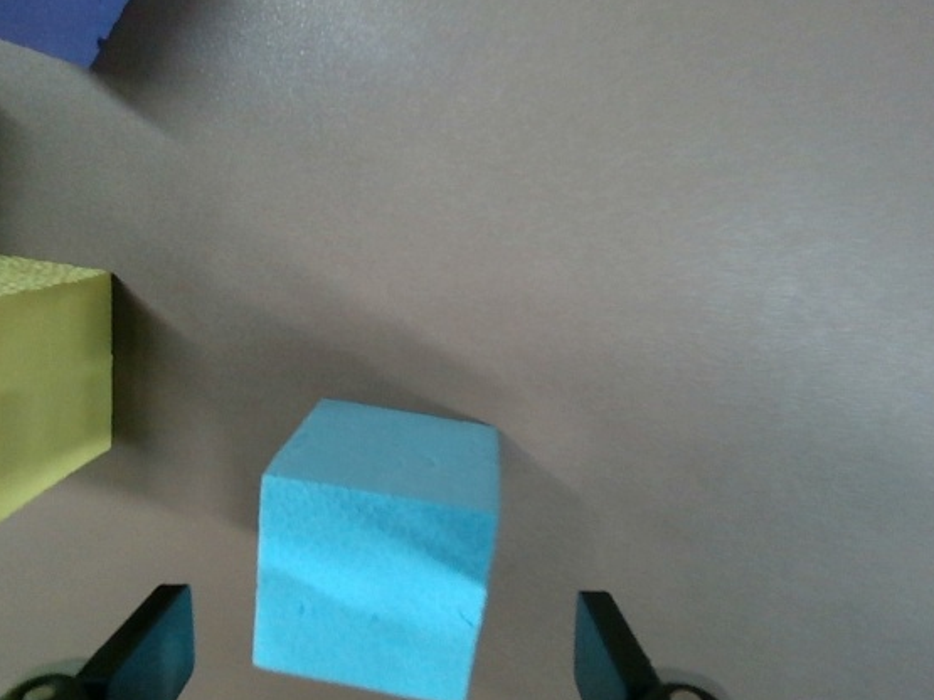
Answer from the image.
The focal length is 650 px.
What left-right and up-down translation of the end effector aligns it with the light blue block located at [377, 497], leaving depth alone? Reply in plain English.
0.001 m to the left and 0.033 m up in the tool frame.

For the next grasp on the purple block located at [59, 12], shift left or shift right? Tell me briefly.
For the purple block located at [59, 12], it's left.

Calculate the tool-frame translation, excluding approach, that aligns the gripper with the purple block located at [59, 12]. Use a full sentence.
Move the gripper 0.086 m to the left and 0.157 m up.

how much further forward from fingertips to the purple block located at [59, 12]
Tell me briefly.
0.020 m in the pointing direction.

